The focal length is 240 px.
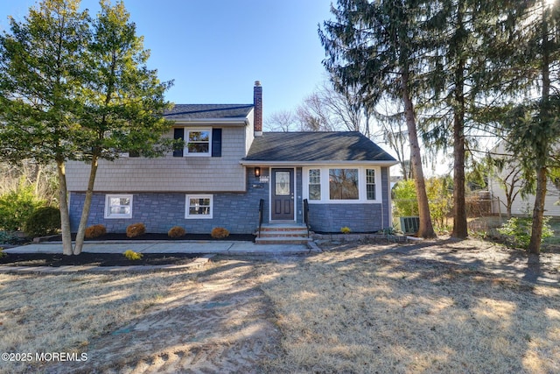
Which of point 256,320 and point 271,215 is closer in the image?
point 256,320

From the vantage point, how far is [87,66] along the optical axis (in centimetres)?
586

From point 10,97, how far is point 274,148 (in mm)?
7970

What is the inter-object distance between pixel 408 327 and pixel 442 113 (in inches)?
351

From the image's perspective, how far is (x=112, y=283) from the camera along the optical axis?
4590mm

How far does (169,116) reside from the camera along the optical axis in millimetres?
9750

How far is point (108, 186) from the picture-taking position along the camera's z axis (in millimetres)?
9469

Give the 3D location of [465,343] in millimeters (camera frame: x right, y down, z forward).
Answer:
(1982, 1670, 2592)

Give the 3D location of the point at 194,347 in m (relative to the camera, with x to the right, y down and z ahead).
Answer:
(-0.87, 1.64, 2.48)

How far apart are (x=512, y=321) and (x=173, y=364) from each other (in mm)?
4047

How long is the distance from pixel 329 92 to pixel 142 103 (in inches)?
756

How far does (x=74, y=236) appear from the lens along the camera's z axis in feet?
30.0

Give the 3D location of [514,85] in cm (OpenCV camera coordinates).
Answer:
(678, -293, 701)

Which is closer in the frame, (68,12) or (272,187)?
(68,12)

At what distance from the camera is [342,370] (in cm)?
215

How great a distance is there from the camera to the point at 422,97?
30.2 feet

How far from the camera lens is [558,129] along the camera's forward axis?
512 centimetres

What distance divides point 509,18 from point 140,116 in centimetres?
997

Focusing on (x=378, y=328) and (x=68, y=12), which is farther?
(x=68, y=12)

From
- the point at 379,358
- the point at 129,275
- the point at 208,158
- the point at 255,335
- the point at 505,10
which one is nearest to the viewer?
the point at 379,358

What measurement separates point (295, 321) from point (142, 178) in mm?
8670

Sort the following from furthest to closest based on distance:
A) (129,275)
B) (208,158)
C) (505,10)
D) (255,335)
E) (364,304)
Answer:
1. (208,158)
2. (505,10)
3. (129,275)
4. (364,304)
5. (255,335)

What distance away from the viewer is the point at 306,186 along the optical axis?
9.82m
